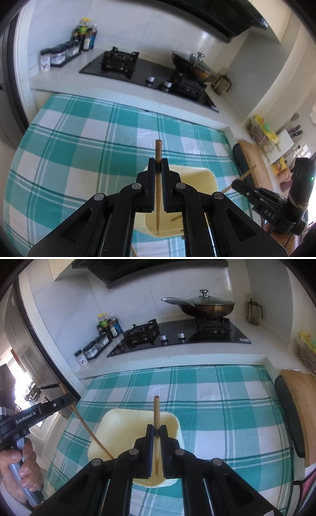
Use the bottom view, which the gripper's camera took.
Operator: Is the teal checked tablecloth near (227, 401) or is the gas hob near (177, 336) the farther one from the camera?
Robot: The gas hob
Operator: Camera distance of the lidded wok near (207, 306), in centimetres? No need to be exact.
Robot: Approximately 38 centimetres
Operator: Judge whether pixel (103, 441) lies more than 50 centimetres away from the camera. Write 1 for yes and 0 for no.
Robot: 0
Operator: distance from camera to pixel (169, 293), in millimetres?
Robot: Approximately 650 millimetres
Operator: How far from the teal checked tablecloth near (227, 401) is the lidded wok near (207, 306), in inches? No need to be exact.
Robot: Approximately 16 inches
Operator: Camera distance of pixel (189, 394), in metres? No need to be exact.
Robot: Approximately 0.37 metres
